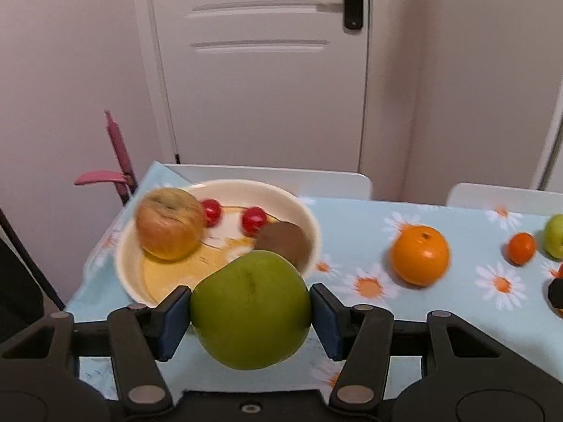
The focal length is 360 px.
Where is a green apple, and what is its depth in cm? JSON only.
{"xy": [250, 311], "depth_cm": 12.2}
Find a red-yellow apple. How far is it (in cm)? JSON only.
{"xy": [169, 230], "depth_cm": 32.1}
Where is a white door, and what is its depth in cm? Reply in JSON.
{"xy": [256, 27], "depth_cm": 110.8}
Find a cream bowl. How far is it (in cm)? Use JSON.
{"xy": [304, 211], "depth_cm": 36.7}
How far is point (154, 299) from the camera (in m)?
0.318
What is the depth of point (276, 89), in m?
1.240
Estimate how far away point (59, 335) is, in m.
0.081
